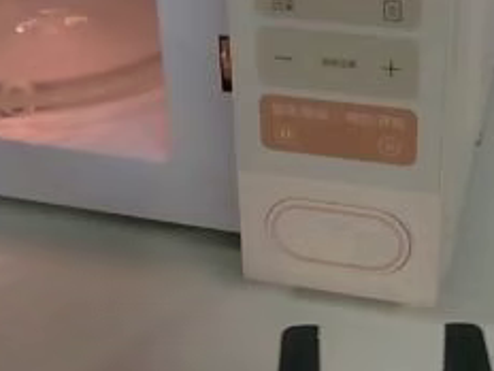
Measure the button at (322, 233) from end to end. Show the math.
True size ≈ 5.6 cm
Opposite edges: (268, 225), (409, 246)
Size in pixels = sqrt((409 - 268)^2 + (246 - 225)^2) = 143 px
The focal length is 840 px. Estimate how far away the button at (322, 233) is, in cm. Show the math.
Distance from the camera = focal length * true size / size in pixels = 840 * 5.6 / 143 = 32.9 cm
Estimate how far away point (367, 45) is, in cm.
29.0
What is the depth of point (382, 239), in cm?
32.2
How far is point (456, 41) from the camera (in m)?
0.29
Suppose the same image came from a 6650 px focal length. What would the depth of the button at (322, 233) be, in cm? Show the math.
Distance from the camera = focal length * true size / size in pixels = 6650 * 5.6 / 143 = 260.4 cm
